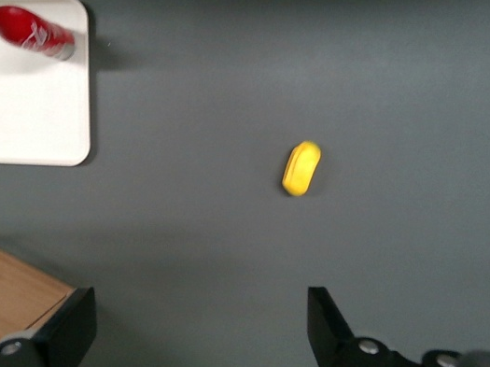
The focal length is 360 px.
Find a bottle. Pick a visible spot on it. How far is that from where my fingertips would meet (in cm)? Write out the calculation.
Where the fingertips would meet: pixel (197, 294), depth ≈ 15.5 cm
Bottle: pixel (21, 27), depth ≈ 45.2 cm
Ahead = object depth - fingertip depth = 45.2 - 15.5 = 29.7 cm
Right of the fingertips ≈ -24.1 cm
Down from the fingertips ≈ -23.5 cm
Straight-line distance = sqrt(ahead^2 + right^2 + down^2) = sqrt(29.7^2 + (-24.1)^2 + (-23.5)^2) = 44.9 cm
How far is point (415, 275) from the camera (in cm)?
58.2
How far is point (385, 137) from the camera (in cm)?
55.4
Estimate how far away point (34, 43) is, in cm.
48.2
